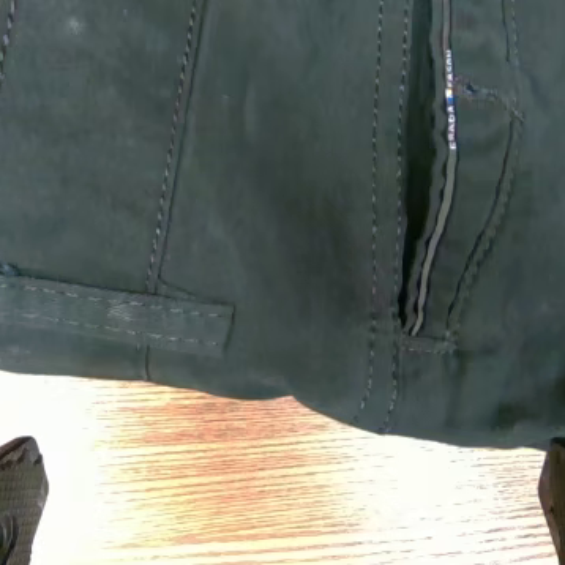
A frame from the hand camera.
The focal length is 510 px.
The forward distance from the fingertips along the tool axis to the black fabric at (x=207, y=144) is 78 millimeters.
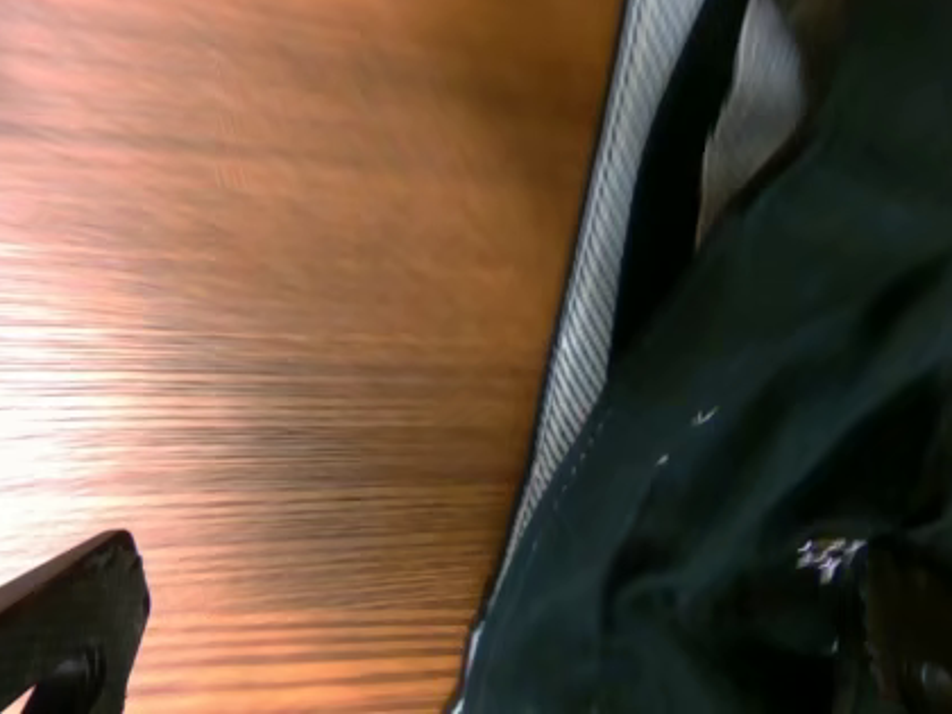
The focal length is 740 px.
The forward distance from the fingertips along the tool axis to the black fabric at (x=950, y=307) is 85 millimeters.
